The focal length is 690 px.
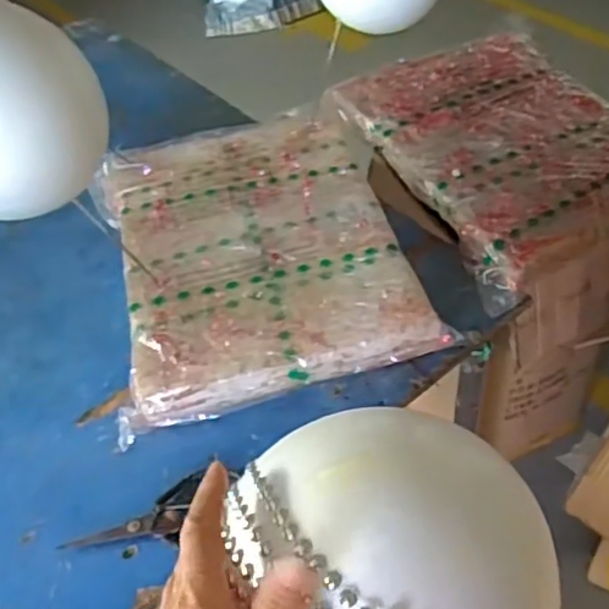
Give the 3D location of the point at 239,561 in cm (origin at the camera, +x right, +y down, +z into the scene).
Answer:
(-3.0, 12.3, 33.2)

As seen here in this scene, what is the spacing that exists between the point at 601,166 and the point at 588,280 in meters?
0.20

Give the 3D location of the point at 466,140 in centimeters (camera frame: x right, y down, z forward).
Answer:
(24.9, -25.0, 105.0)

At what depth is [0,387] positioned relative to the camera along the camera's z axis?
898mm

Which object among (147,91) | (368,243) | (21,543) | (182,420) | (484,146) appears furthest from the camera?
(147,91)

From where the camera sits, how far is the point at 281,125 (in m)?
1.18

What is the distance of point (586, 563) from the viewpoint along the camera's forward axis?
51.26 inches

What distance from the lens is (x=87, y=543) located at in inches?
28.67

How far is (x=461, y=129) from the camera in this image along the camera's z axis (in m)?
1.07

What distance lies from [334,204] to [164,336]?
310 millimetres

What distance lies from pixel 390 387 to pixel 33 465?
0.41m

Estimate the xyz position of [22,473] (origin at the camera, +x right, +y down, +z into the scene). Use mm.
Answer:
(-303, 187, 799)

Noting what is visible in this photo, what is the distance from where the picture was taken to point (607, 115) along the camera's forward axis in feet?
3.45

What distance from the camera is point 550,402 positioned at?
53.74 inches

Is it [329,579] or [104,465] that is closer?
[329,579]

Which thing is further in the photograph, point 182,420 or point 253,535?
point 182,420

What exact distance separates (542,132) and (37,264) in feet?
2.51

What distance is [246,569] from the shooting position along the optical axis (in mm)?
325

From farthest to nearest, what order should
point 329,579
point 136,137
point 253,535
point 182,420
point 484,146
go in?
point 136,137 > point 484,146 > point 182,420 > point 253,535 > point 329,579

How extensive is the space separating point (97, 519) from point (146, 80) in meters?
0.97

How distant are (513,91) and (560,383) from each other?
1.877 feet

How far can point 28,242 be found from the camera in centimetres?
109.2
